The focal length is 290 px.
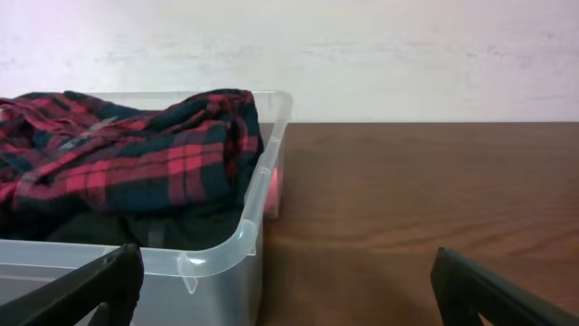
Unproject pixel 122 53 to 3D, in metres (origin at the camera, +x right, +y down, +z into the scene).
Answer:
(-0.329, -0.216, 0.583)

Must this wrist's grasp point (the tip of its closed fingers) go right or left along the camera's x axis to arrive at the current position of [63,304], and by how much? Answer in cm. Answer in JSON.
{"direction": "left", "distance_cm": 4.7}

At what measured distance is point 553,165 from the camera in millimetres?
440

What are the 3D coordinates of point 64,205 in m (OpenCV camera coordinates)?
(-0.178, 0.035, 0.234)

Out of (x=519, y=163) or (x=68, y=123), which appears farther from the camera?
(x=519, y=163)

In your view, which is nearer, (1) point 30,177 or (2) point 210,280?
(2) point 210,280

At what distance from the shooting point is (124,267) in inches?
3.31

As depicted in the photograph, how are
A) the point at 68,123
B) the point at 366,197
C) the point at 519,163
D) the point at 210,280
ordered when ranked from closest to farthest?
the point at 210,280
the point at 68,123
the point at 366,197
the point at 519,163

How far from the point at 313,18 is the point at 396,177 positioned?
12.43 inches

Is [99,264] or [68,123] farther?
[68,123]

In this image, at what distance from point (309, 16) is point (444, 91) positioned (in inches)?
11.62

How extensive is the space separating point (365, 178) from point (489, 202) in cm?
15.8

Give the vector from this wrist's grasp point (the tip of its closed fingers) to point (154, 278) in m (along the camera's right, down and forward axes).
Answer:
(-0.071, 0.028, 0.062)

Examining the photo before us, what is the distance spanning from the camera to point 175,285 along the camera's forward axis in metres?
0.161

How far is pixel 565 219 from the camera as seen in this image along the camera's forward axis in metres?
0.341

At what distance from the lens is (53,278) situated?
0.158 meters

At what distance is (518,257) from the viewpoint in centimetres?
29.8

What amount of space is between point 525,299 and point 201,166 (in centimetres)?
20.8

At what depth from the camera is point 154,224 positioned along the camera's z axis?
0.800 ft

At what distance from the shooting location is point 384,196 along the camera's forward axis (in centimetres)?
39.4

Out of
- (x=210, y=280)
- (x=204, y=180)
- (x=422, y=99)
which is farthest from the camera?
(x=422, y=99)

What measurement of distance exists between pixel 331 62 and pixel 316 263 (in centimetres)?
39.0

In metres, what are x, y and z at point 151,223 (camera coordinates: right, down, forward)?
(-0.113, 0.051, 0.244)

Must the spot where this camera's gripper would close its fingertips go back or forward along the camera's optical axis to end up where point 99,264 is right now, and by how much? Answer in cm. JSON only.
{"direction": "back", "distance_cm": 2.0}

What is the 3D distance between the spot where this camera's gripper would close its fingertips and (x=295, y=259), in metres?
0.228

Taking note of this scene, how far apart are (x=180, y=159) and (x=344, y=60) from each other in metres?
0.415

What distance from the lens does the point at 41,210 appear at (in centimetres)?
23.4
